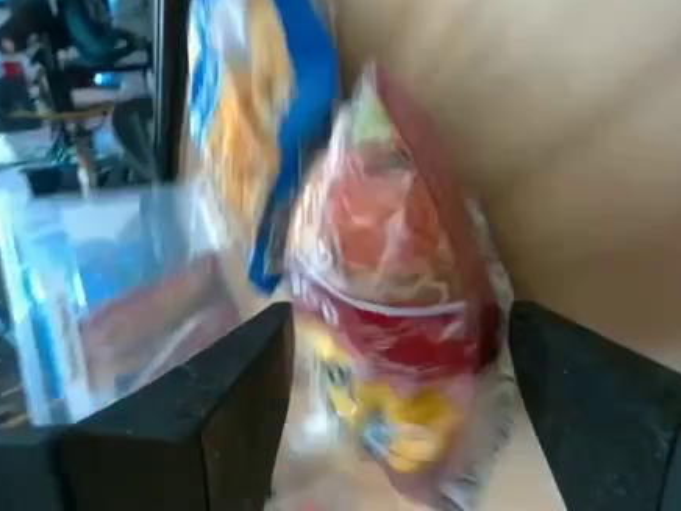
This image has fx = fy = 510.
Operator: What is the two-direction offset between the gripper axis and the red packet at (402, 338)? In cm, please.
Robot: 0.1 cm left, 0.7 cm down
Operator: What is the two-direction offset between the gripper axis and the blue-and-yellow packet at (255, 121)? In cm, please.
Robot: 4.8 cm left, 2.9 cm up
Operator: Along the gripper's forward direction, how far do the fingertips have left to the blue-and-yellow packet at (255, 121)? In cm, please.
Robot: 9.0 cm
